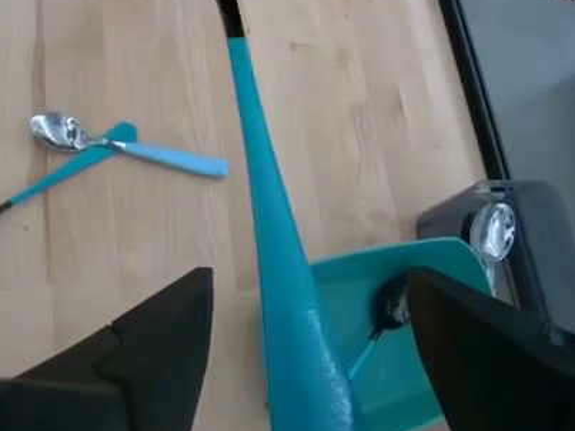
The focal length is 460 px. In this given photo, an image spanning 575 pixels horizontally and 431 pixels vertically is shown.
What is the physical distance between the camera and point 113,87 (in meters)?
0.376

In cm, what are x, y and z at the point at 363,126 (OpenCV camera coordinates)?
(8.1, -9.6, 50.2)

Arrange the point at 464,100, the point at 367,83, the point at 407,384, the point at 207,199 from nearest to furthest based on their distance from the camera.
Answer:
the point at 207,199, the point at 407,384, the point at 367,83, the point at 464,100

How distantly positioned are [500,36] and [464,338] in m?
2.629

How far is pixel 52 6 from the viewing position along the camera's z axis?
14.49 inches

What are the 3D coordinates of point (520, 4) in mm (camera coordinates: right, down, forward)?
(1238, -1125, 2494)

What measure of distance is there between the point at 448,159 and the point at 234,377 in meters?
0.357

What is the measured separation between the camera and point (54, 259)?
32.2 centimetres

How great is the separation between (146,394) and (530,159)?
2.380m

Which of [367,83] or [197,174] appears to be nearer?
[197,174]

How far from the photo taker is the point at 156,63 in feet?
1.317

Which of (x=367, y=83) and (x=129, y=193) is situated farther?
(x=367, y=83)

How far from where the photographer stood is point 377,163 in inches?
19.60

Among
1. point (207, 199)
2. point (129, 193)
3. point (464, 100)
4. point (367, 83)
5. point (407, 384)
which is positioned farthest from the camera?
point (464, 100)

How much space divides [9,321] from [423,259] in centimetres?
33.3

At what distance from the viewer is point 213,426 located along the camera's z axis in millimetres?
346

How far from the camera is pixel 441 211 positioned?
0.473m

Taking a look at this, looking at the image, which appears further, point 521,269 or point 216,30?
point 521,269

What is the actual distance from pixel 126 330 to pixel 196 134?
0.346 metres

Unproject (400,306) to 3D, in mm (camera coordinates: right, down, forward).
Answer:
(100, 81, 423)

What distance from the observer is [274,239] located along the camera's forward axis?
0.096 metres

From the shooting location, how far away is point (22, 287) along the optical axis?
0.307 metres

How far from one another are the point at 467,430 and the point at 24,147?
0.346 meters
